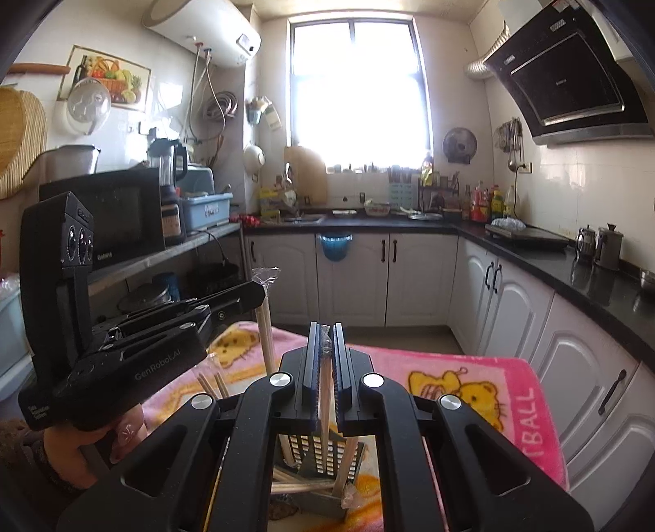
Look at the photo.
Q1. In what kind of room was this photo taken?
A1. A kitchen

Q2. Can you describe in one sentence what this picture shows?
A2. A black gripper grasps a wooden stick above a dark perforated holder on a pink cartoon-print cloth, in a kitchen with white cabinets and dark countertops.

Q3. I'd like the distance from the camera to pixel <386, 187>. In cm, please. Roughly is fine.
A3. 178 centimeters

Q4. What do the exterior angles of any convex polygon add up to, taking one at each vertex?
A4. 360 degrees

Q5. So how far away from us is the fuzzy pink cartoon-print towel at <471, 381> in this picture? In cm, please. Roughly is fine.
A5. 43 centimeters

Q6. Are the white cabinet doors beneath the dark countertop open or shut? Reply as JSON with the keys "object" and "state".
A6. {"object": "white cabinet doors", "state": "shut"}

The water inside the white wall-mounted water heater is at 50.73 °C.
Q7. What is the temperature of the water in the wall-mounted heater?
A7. 50.73 °C

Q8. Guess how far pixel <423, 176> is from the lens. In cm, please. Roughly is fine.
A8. 165 centimeters

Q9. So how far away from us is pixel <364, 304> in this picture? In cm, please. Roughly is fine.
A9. 149 centimeters

